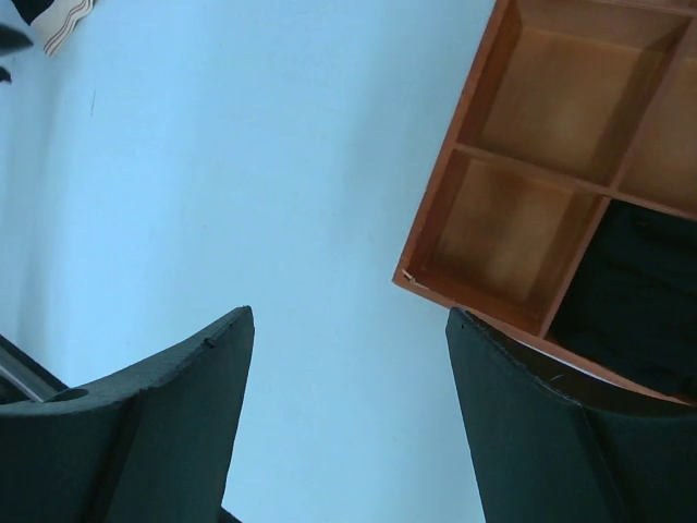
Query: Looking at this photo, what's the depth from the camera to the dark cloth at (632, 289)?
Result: Looks like 0.22 metres.
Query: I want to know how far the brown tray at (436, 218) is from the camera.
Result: 0.27 metres, roughly.
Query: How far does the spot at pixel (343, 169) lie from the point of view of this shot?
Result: About 0.32 metres from the camera.
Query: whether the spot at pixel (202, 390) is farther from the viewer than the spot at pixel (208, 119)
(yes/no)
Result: no
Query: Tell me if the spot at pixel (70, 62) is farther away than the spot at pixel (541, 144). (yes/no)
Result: yes
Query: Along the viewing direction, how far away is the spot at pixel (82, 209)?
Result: That's 0.45 metres.
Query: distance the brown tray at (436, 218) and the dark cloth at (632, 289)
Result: Around 0.11 metres.
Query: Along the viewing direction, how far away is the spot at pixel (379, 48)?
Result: The spot at pixel (379, 48) sits about 0.30 metres away.
